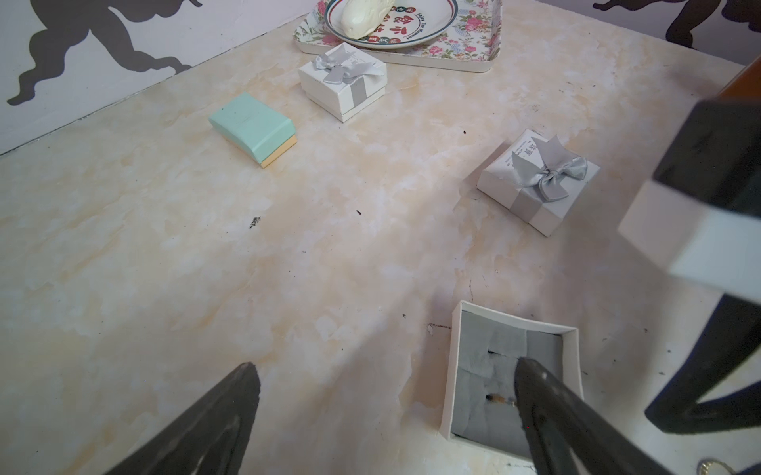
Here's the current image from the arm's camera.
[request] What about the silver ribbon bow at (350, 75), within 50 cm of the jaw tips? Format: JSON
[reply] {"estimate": true}
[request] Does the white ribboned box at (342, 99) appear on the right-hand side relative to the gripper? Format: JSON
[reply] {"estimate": false}
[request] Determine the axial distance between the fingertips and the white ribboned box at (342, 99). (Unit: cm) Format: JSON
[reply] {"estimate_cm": 26.1}
